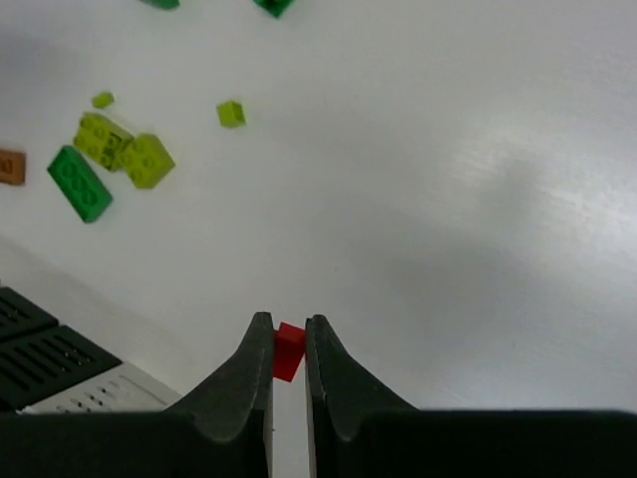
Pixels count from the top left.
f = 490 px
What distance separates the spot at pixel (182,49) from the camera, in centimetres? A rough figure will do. It's 38 cm away.
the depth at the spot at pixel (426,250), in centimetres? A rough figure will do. Its depth is about 33 cm.
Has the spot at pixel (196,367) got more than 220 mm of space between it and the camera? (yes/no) Yes
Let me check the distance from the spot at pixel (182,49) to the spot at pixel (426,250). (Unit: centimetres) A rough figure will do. Straight line: 24 cm.
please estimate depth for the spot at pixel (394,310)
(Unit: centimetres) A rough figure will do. It's 34 cm away.
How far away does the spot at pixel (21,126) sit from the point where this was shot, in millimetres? Its depth is about 446 mm.
